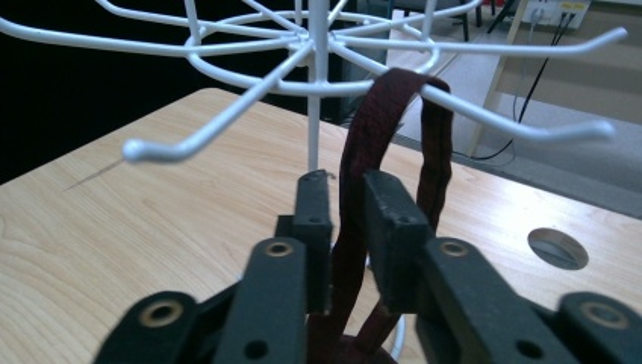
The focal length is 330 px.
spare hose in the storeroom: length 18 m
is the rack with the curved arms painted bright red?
No, the rack is white.
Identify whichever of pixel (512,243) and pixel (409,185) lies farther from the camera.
pixel (409,185)
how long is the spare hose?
18 m
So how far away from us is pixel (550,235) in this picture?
around 12.6 in
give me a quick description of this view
A black gripper is at a dark maroon strap looped over an arm of a white metal rack on a light wood table.
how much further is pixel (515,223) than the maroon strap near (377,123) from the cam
around 9.6 in
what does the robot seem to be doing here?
hanging or removing a strapped item on a rack
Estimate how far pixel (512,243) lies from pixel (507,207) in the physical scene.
around 2.0 in
